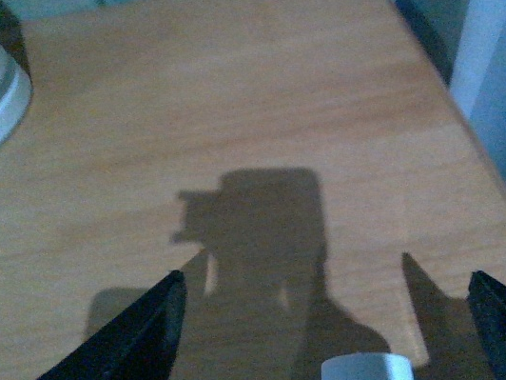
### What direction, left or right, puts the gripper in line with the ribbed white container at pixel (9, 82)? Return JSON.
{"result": "left"}

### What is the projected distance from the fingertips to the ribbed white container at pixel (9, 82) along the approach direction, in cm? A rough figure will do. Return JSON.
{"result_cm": 16}

